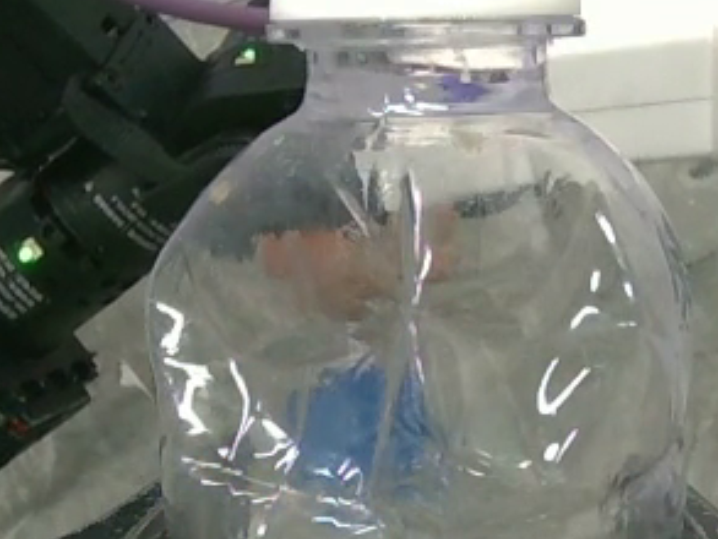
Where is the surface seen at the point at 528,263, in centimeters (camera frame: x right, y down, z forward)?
(1.6, -0.1, 8.9)

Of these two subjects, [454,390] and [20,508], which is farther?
[20,508]

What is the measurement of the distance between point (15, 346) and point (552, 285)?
32.0 cm

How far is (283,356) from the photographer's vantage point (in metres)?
0.094

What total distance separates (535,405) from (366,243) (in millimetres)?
22

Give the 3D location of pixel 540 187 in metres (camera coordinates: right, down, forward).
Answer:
(0.018, -0.008, 0.093)

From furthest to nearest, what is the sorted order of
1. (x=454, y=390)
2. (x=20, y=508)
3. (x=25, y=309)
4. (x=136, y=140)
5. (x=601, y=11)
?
1. (x=20, y=508)
2. (x=25, y=309)
3. (x=136, y=140)
4. (x=601, y=11)
5. (x=454, y=390)

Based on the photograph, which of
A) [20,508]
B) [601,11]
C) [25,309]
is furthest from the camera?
[20,508]

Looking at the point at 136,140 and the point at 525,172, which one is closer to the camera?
the point at 525,172

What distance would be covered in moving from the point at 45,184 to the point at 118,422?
0.751ft

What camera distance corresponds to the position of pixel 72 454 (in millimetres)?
533

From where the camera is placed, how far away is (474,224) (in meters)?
0.090

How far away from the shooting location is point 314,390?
0.092 meters

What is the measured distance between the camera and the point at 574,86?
0.291 metres

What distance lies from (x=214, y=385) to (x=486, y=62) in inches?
1.64

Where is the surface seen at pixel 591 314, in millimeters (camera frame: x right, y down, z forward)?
(22, 4, 90)

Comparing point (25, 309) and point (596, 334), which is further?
point (25, 309)

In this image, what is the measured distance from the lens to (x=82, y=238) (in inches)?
13.65

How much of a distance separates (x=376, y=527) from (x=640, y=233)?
0.040 metres

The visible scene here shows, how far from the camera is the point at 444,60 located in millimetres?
93

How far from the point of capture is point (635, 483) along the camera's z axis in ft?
0.305

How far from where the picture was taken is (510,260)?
0.089 meters

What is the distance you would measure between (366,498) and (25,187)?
0.976 ft
